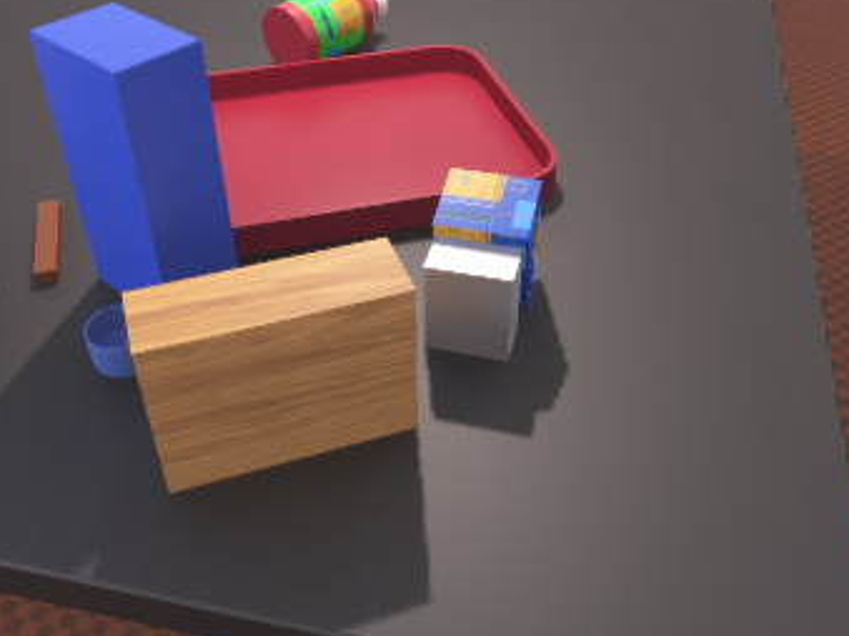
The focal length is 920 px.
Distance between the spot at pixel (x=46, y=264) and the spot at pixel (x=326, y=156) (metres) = 0.233
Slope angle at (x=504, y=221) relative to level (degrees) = 17
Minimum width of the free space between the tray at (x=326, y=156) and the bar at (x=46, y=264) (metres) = 0.084
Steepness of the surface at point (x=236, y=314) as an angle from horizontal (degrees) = 0
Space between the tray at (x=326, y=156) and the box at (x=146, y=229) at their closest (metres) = 0.007
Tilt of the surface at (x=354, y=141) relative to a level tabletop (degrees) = 0
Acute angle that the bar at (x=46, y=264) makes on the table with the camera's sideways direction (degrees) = 73
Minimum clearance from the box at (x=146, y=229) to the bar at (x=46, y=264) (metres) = 0.026
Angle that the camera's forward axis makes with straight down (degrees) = 49
